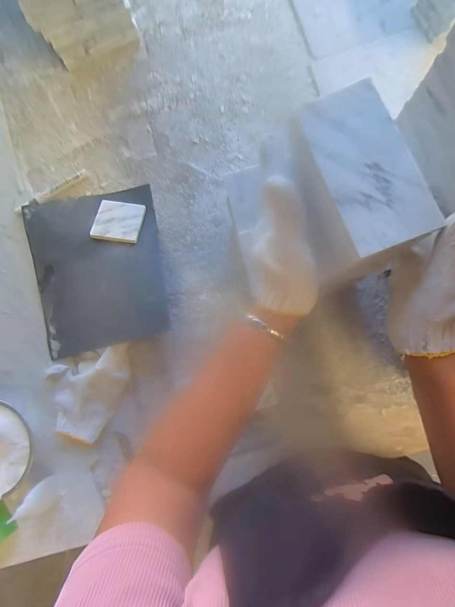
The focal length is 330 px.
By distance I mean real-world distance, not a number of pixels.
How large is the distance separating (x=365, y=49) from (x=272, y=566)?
2.348 ft

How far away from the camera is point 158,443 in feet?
0.983

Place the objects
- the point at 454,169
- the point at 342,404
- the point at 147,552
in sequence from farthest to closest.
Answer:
the point at 342,404
the point at 454,169
the point at 147,552

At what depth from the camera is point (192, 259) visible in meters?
0.565

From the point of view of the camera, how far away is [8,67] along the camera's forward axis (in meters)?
0.623

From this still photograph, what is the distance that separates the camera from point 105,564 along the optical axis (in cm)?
22.0

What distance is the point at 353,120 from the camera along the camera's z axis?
28.7cm

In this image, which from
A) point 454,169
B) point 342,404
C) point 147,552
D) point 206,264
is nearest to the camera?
point 147,552

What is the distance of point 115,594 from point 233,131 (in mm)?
618

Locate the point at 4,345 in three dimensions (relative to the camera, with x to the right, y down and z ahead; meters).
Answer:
(-0.397, 0.075, 0.579)

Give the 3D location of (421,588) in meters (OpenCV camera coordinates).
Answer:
(0.117, 0.171, 0.196)

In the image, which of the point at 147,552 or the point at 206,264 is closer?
the point at 147,552

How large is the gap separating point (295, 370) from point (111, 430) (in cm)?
31.9

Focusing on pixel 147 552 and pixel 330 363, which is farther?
pixel 330 363

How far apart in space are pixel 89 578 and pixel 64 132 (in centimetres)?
67.2

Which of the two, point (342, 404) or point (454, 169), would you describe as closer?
point (454, 169)

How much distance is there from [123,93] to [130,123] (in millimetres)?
63

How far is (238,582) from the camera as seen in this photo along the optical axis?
0.201 m

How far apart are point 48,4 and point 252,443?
0.761 m

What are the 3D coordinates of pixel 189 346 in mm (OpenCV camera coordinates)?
(-64, 73, 550)

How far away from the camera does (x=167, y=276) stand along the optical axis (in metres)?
0.556

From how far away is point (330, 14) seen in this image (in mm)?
562

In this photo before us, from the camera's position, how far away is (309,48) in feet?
1.842
